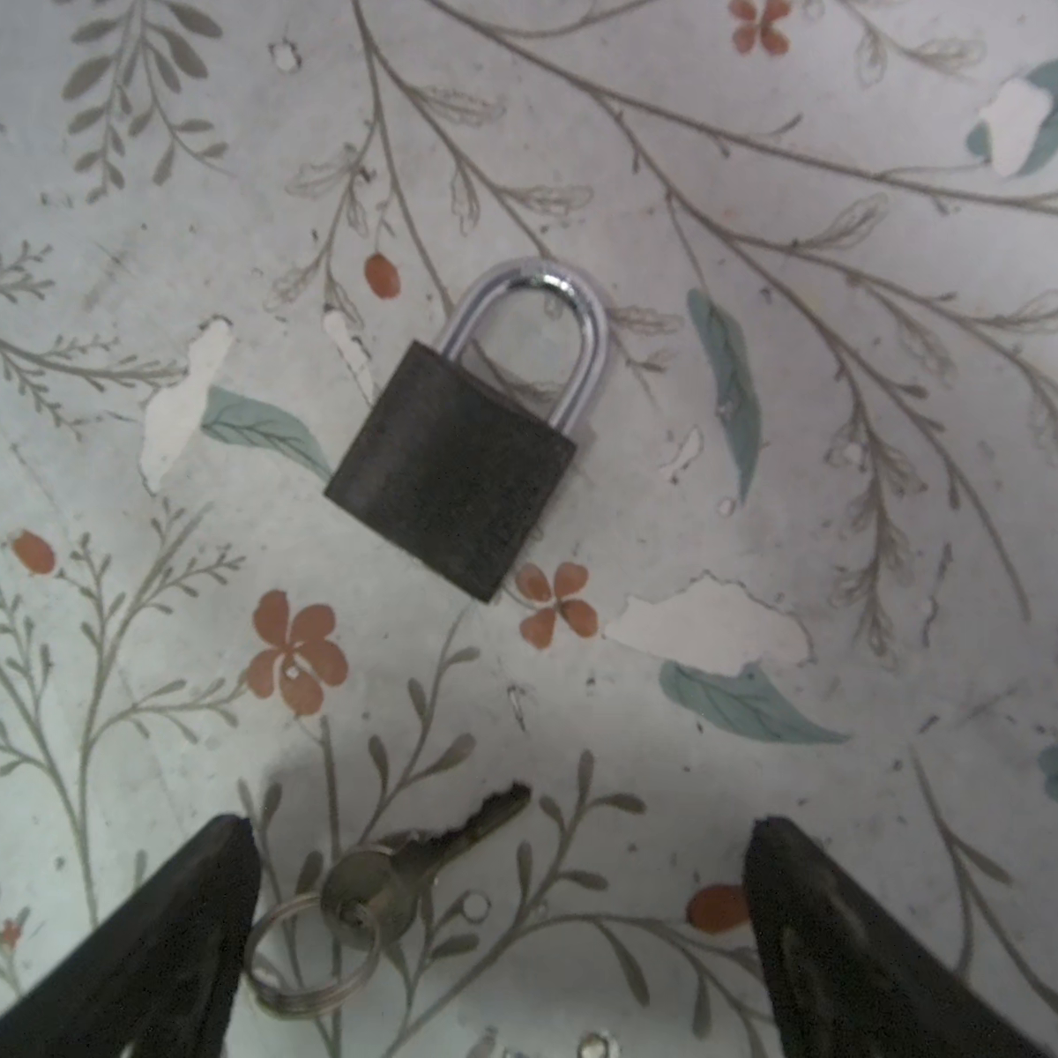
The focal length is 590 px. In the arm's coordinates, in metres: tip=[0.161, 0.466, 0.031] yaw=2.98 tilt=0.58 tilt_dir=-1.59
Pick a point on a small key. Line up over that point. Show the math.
Small key: pixel (376, 883)
Going straight down, the gripper lands at: (500, 836)
Gap right in the picture ≈ -0.021 m
Gap up in the picture ≈ -0.007 m
Picture right, in the arm's axes = (cos(yaw), sin(yaw)) = (cos(2.98), sin(2.98)) = (-0.987, 0.161)
Picture up, in the arm's axes = (-sin(yaw), cos(yaw)) = (-0.161, -0.987)
Move = gap right · picture right + gap up · picture up = -0.021 · (-0.987, 0.161) + (-0.007) · (-0.161, -0.987) = (0.022, 0.004) m
Goal = tip + move = (0.161, 0.466) + (0.022, 0.004) = (0.183, 0.470) m
Length of the move = √(0.022² + 0.004²) = 0.022 m
Lined up to begin with (within 0.02 m)? 0.022 ≥ 0.02, so no
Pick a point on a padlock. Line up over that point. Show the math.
Padlock: pixel (452, 468)
Going straight down, the gripper lands at: (500, 836)
Gap right in the picture ≈ -0.006 m
Gap up in the picture ≈ 0.057 m
Picture right, in the arm's axes = (cos(yaw), sin(yaw)) = (cos(2.98), sin(2.98)) = (-0.987, 0.161)
Picture up, in the arm's axes = (-sin(yaw), cos(yaw)) = (-0.161, -0.987)
Move = gap right · picture right + gap up · picture up = -0.006 · (-0.987, 0.161) + 0.057 · (-0.161, -0.987) = (-0.003, -0.057) m
Goal = tip + move = (0.161, 0.466) + (-0.003, -0.057) = (0.158, 0.409) m
Length of the move = √((-0.003)² + (-0.057)²) = 0.057 m
Lined up to begin with (within 0.02 m)? 0.057 ≥ 0.02, so no
